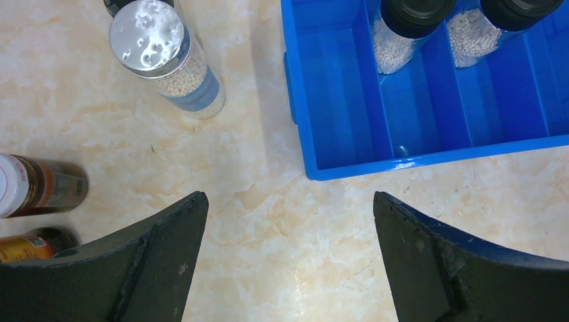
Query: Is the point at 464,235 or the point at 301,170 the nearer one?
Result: the point at 464,235
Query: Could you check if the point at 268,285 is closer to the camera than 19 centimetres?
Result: nope
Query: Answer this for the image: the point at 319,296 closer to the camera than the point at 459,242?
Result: nope
